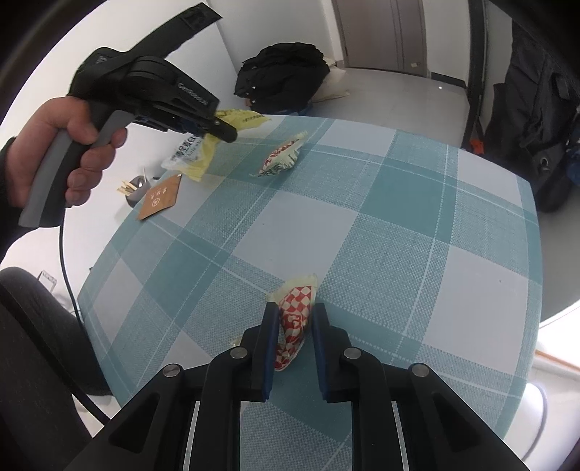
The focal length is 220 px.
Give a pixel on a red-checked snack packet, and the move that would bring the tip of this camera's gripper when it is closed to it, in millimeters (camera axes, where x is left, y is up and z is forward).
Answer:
(295, 319), offset (1, 1, -16)

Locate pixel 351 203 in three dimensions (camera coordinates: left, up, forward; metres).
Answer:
(-0.042, 0.037, 0.165)

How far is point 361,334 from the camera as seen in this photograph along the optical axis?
0.116m

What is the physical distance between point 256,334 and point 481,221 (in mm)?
174

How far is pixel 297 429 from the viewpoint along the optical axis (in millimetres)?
95

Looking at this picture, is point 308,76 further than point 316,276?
Yes

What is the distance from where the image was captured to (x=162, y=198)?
232mm

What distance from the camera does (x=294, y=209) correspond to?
0.175m

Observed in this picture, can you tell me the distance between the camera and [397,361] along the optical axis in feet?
0.337

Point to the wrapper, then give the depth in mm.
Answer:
[196,152], 198 mm

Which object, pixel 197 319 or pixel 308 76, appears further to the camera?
pixel 308 76

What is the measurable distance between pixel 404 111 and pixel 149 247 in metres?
1.377

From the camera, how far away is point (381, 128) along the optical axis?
8.20 inches

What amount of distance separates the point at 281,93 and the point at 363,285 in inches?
38.83

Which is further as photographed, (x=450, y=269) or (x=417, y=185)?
(x=417, y=185)

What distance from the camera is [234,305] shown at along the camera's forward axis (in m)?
0.145

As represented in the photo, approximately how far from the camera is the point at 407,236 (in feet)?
0.457

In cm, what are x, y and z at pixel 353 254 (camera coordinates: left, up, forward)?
(-3.8, -0.2, 14.3)

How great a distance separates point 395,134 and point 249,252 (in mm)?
191

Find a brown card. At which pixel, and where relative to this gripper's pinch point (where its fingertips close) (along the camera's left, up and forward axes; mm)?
[160, 198], offset (169, 103, 105)
